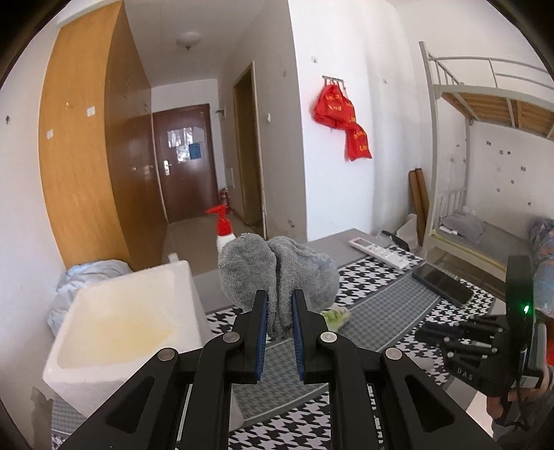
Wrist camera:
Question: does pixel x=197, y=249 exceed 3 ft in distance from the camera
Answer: yes

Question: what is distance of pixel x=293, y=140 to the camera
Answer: 4.6 ft

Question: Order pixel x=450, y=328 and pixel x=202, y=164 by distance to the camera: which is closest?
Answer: pixel x=450, y=328

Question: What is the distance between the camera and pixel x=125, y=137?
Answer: 4.2 ft

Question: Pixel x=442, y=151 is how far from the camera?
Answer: 5.1 ft

